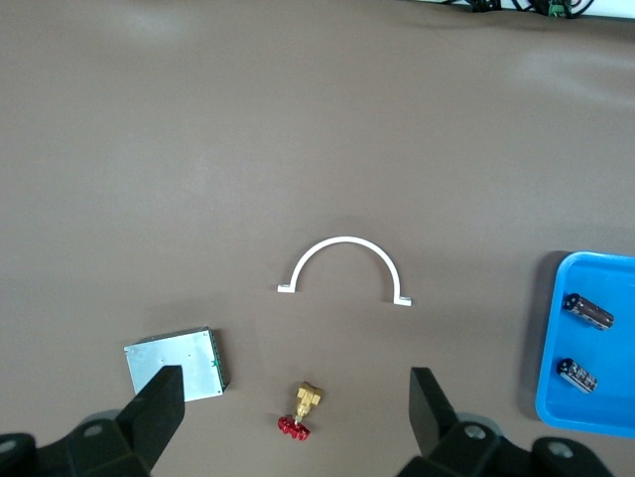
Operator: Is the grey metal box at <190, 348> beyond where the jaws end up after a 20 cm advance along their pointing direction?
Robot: Yes
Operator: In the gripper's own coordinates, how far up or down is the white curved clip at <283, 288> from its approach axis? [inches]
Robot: Move the gripper 1.6 in down.
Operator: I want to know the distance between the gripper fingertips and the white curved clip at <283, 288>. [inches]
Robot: Looks like 15.9 in.
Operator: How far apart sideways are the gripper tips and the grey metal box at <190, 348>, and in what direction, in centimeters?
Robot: That's 18.0 cm to the left.
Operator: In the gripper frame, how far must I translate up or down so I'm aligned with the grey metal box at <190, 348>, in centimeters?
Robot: Move the gripper 12.7 cm down.
